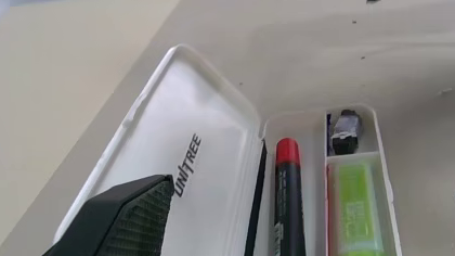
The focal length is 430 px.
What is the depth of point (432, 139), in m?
0.292
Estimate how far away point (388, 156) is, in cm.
28.9
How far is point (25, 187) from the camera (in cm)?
35.0
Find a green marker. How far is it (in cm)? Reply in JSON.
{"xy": [362, 244], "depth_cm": 22.1}
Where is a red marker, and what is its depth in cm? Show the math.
Pixel: (289, 213)
Opposite edges: (274, 215), (302, 215)
Apparent size = 302 - 274 = 28 px
Physical size: about 1.6 cm
Depth = focal length * physical size / apparent size = 430 * 1.6 / 28 = 24.6 cm
